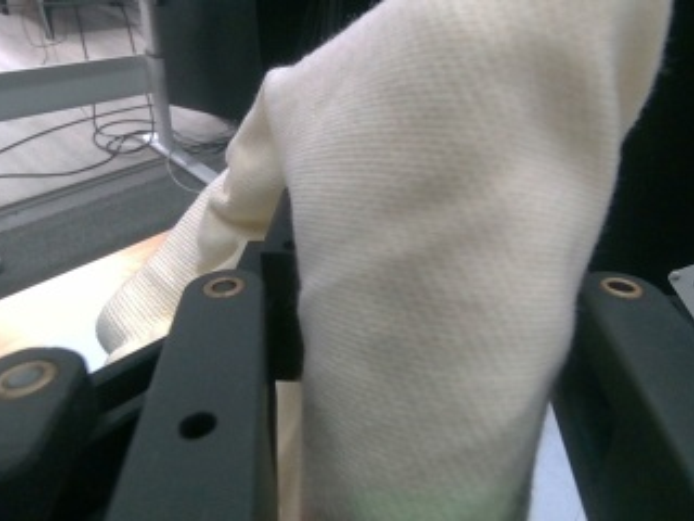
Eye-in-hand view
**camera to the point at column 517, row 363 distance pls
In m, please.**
0.062 m

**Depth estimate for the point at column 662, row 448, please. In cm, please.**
5.2 cm

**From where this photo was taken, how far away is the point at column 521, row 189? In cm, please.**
6.0 cm

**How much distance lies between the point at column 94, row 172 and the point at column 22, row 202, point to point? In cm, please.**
28.9 cm

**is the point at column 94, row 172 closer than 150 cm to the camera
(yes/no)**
no

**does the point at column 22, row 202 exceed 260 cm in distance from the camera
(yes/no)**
no

